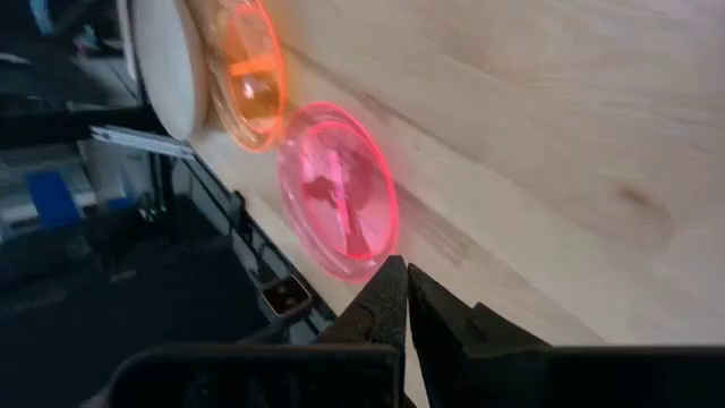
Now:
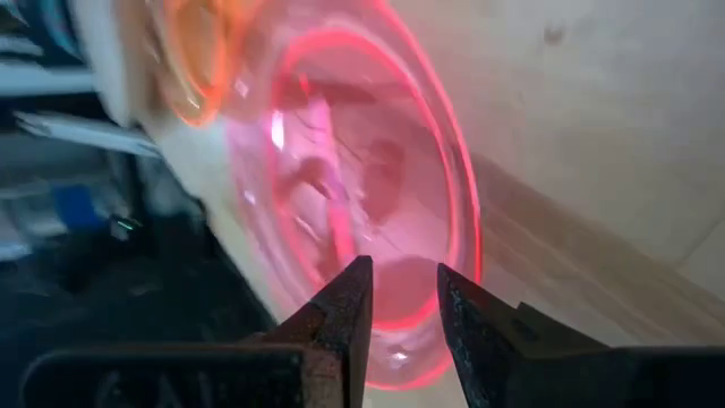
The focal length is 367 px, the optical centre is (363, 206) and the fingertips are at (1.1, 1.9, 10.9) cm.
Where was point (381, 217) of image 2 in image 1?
[360, 206]
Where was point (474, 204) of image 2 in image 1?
[397, 203]
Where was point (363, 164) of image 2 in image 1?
[353, 183]
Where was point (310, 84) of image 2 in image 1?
[329, 143]
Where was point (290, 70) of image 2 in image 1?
[318, 135]
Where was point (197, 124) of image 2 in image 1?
[252, 148]
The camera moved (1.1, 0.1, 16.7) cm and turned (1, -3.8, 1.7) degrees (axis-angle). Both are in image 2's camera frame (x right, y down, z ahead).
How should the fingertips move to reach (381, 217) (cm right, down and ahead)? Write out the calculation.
Match in image 1: (360, 206)
Lens distortion: small
Without the rotation = (360, 206) rotated by (-1, 3.8, -1.7) degrees = (384, 212)
Disparity in y = 212 − 217 = -5 px, too small to triangulate
Depth ≈ 13.6 cm
Right of the camera = (x − centre x) × depth ÷ focal length = (381 − 363) × 13.6 ÷ 367 = 0.7 cm
Down from the camera = (y − centre y) × depth ÷ focal length = (217 − 206) × 13.6 ÷ 367 = 0.4 cm
Offset = (right, down, depth) − fingertips = (0.7, 0.4, 13.6) − (1.1, 1.9, 10.9) = (-0.4, -1.5, 2.7) cm
Between the fingers? no
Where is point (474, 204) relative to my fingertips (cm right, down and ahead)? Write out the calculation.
Match in image 1: (397, 203)
Lens distortion: small
Without the rotation = (397, 203) rotated by (-1, 3.8, -1.7) degrees = (422, 208)
Disparity in x = 422 − 474 = -52 px
Pixels from centre = 422 − 363 = 59 px
Depth = (focal length × move right − pixels from centre × move ahead) ÷ disparity = (367 × 1.1 − 59 × 16.7) ÷ (-52) = (403.7 − 985.3) ÷ (-52) = -581.6 ÷ (-52) = 11.2 cm
Right of the camera = (x − centre x) × depth ÷ focal length = (474 − 363) × 11.2 ÷ 367 = 3.4 cm
Down from the camera = (y − centre y) × depth ÷ focal length = (204 − 206) × 11.2 ÷ 367 = -0.1 cm
Offset = (right, down, depth) − fingertips = (3.4, -0.1, 11.2) − (1.1, 1.9, 10.9) = (2.3, -2.0, 0.3) cm
Between the fingers? maybe
